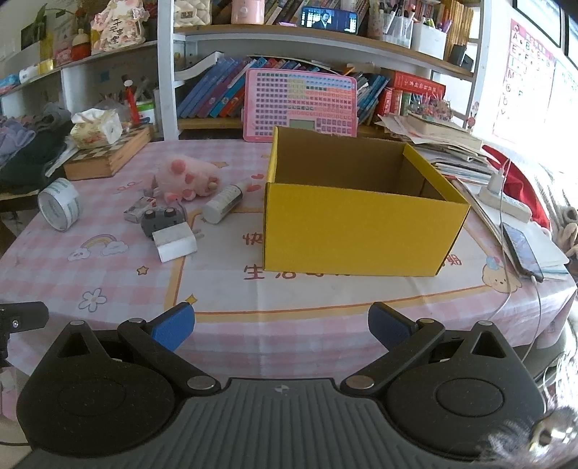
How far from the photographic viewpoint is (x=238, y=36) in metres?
0.631

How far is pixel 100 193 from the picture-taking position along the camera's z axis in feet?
1.495

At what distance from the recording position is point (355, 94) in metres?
0.678

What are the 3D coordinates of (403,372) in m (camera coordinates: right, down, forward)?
(0.033, 0.036, 0.061)

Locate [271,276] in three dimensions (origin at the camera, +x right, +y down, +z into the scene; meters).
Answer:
(-0.011, 0.043, 0.321)

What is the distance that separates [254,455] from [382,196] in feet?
0.844

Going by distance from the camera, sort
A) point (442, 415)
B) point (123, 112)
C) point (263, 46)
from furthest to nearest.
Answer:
point (263, 46)
point (123, 112)
point (442, 415)

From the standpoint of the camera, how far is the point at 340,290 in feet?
1.014

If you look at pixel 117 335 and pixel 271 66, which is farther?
pixel 271 66

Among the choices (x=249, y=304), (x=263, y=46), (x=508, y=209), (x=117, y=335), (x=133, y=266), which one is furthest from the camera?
(x=263, y=46)

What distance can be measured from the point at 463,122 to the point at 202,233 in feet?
3.086

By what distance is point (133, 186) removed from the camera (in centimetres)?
47.9

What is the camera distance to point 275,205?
0.874 feet

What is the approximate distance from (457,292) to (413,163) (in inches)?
8.68

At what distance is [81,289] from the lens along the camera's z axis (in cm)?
27.2

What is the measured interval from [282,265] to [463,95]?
1.164 meters

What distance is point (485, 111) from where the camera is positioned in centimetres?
89.8

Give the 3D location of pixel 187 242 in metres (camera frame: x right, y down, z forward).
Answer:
(-0.116, 0.002, 0.326)

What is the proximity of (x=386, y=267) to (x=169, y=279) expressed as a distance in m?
0.267

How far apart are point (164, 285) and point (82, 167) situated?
1.430 feet

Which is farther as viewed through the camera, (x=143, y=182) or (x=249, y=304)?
(x=143, y=182)

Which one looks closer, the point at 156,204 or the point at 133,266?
the point at 133,266

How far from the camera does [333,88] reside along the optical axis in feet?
2.195
